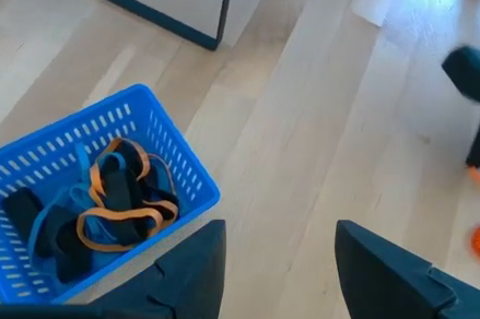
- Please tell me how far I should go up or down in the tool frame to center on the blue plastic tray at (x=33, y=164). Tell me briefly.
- Shift 2.8 centimetres down.
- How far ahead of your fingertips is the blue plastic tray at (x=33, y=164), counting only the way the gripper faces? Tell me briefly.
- 15.6 centimetres forward.
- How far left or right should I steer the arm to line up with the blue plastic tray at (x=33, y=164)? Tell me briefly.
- My estimate is 17.3 centimetres to the left.
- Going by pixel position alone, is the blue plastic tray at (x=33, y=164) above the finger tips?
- Yes.
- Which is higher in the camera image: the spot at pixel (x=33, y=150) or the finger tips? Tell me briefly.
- The spot at pixel (x=33, y=150) is higher in the camera image.
